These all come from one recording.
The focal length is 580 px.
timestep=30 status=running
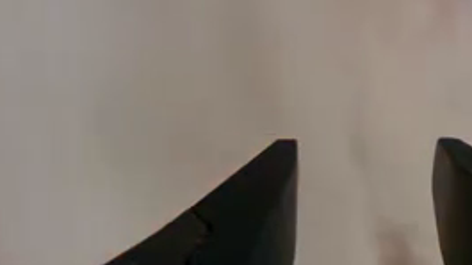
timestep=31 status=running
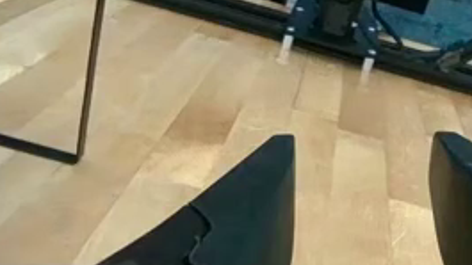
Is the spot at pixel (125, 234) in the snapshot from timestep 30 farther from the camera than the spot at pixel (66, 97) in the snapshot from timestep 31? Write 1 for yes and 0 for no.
0
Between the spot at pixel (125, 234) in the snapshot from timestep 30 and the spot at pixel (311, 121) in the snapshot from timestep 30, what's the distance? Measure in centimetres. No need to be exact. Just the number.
15
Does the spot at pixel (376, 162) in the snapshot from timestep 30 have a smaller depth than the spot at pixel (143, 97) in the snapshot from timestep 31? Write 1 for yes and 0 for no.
1
